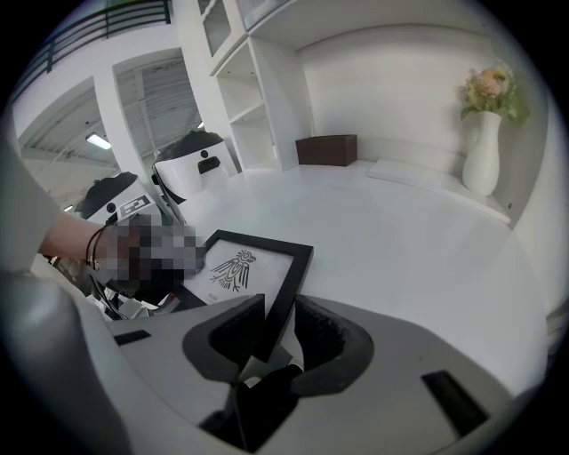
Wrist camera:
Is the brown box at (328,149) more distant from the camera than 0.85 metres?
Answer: no
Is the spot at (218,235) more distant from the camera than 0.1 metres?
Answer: yes
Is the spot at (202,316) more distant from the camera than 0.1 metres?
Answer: no
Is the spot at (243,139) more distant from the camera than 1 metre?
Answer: no
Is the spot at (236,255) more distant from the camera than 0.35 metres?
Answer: no
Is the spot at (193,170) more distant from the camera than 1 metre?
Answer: no
